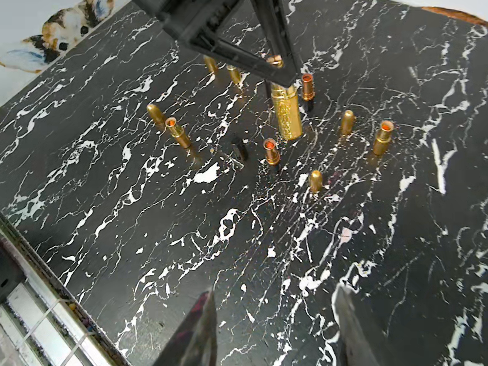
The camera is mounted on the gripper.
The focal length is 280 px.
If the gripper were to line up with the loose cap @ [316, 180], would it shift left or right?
right
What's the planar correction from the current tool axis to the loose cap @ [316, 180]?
right by 1.9 inches and down by 4.8 inches
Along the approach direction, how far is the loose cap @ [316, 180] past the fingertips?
10.0 inches
